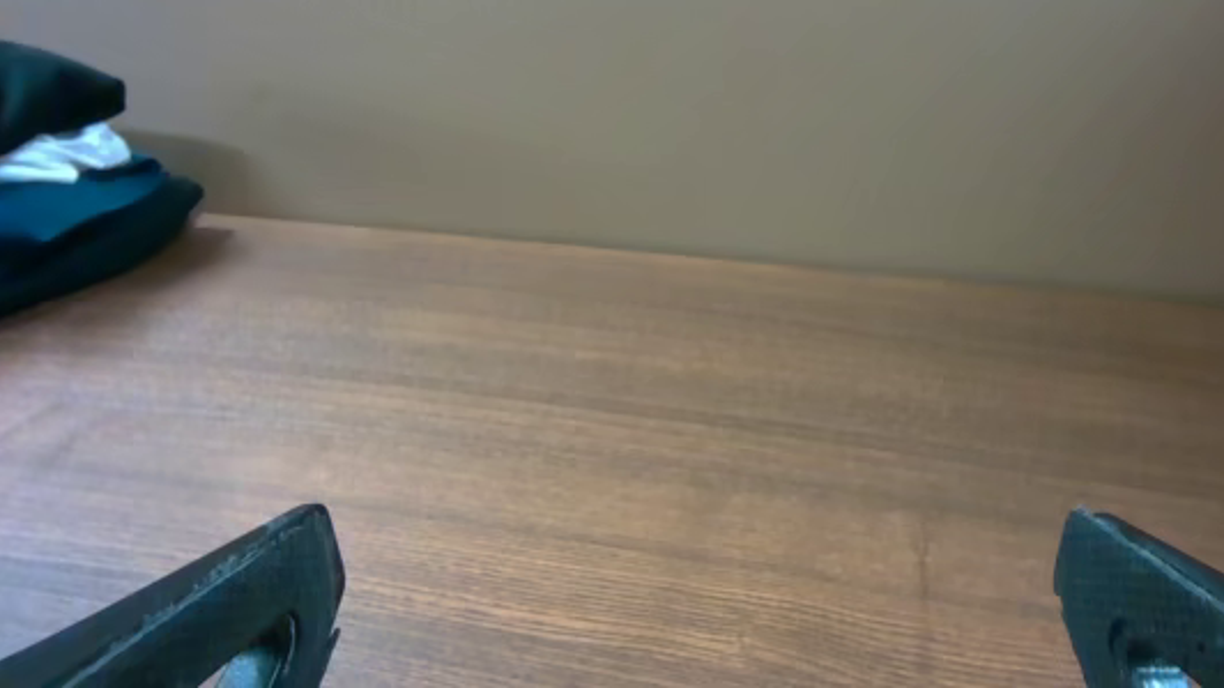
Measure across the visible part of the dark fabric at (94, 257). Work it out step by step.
Real size ≈ 4.2 cm
Edges: (80, 226), (105, 278)
Apparent size = √((105 − 80)² + (278 − 226)²) = 58 px
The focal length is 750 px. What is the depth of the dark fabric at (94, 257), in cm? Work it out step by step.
Depth = focal length × real size ÷ apparent size = 750 × 4.2 ÷ 58 = 54.3 cm
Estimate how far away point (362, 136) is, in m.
0.63
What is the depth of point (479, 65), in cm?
59.3
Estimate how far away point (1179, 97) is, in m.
0.54
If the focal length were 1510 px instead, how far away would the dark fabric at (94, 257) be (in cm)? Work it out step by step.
Depth = focal length × real size ÷ apparent size = 1510 × 4.2 ÷ 58 = 109.3 cm
